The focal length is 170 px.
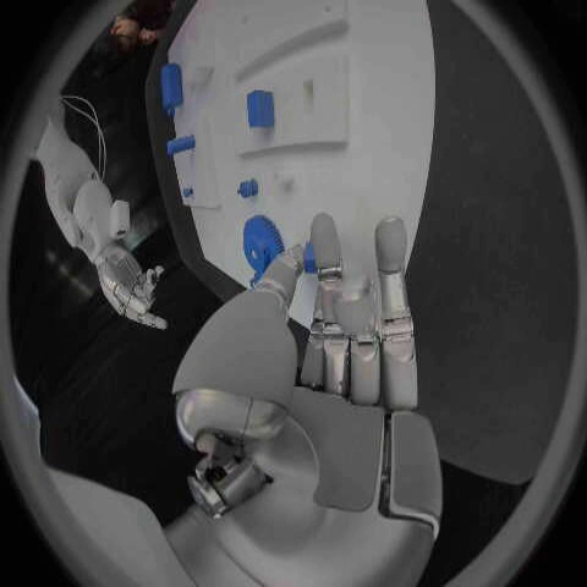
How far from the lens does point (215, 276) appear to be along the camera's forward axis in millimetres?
373

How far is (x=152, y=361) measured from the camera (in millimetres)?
576

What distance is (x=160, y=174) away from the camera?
0.359 m

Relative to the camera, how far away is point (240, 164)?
0.151 metres

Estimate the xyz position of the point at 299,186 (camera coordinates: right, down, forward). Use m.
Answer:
(0.002, -0.071, 0.126)

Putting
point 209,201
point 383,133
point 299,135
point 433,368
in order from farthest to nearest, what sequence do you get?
point 209,201, point 433,368, point 299,135, point 383,133

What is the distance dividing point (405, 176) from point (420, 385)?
16.9cm

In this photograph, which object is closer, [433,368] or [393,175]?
[393,175]

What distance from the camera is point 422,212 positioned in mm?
84

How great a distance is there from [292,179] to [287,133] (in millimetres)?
31

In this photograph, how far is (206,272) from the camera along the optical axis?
412mm

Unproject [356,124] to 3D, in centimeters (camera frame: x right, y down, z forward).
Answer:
(3.7, -8.4, 7.8)

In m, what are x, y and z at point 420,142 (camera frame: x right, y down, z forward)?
(0.068, -0.067, 0.062)

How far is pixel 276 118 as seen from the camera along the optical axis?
97 millimetres

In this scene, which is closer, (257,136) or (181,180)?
(257,136)

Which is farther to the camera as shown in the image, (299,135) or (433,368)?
(433,368)

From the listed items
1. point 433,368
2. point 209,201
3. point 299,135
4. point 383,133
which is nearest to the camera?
point 383,133

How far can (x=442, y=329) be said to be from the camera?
0.105 m

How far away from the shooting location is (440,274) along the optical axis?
0.091 m

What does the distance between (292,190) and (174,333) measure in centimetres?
86.2

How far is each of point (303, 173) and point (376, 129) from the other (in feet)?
0.198

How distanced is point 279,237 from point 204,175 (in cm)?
13.8

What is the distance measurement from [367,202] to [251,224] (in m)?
0.118
